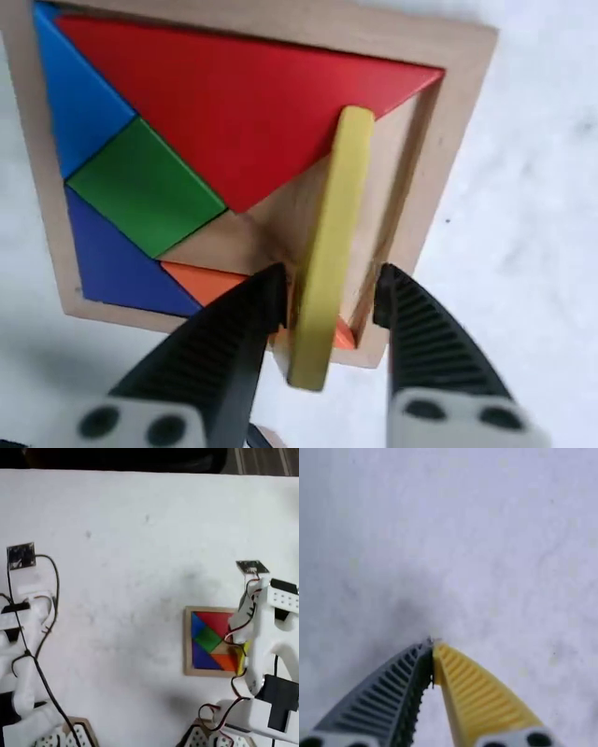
Along the camera's viewing axis, the spot at (355, 313) is 15.0 cm out.
The range from the camera to the green square at (144, 186) is 12.2 cm.
In the comparison between the spot at (274, 375) and the spot at (336, 68), the closer to the camera is the spot at (336, 68).
For the spot at (150, 311) versus the wooden tray at (463, 112), the deeper object is the spot at (150, 311).
